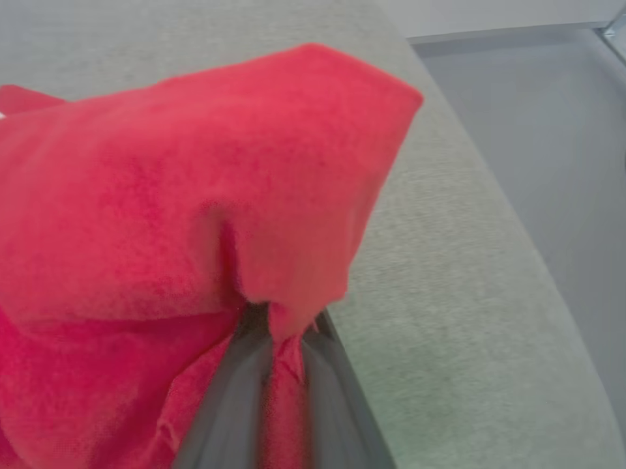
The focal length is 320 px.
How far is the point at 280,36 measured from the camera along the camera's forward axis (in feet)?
0.912

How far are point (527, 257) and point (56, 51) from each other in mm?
357

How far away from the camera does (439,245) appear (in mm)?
203

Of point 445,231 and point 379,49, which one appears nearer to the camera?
point 445,231

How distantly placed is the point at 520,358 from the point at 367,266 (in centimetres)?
9.3

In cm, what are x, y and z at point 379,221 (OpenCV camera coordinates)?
(4.0, -0.8, 20.3)

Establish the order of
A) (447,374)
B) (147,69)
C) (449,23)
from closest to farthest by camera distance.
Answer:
(447,374), (147,69), (449,23)

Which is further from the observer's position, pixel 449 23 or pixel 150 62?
pixel 449 23

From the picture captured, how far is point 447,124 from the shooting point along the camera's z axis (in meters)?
0.258

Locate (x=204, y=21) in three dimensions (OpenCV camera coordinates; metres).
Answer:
(-0.091, -0.179, 0.273)

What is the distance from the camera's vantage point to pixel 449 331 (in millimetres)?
178

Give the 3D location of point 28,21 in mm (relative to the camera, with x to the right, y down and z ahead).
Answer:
(-230, -174, 245)

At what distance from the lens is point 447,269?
0.196 meters

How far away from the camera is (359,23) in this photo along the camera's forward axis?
0.312m

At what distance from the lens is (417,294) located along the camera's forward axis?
0.606 ft

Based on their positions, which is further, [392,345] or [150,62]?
[150,62]

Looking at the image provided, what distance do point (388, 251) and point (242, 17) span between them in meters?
0.241

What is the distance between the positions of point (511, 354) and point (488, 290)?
1.44 inches

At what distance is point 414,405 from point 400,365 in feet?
0.063

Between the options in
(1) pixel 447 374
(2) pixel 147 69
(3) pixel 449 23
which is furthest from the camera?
(3) pixel 449 23

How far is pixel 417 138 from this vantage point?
24.5cm

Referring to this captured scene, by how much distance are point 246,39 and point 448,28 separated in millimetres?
596

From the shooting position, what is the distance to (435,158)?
0.781ft
